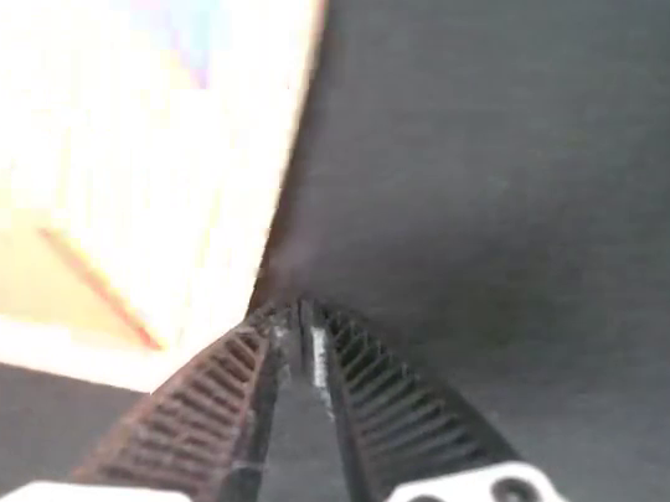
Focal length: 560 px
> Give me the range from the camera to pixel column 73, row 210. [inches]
4.2 in
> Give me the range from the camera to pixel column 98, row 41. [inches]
3.6 in
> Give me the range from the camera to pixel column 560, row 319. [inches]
4.5 in
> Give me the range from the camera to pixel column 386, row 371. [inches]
4.0 in
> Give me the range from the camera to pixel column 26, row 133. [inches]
3.9 in
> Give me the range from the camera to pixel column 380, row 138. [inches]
3.9 in
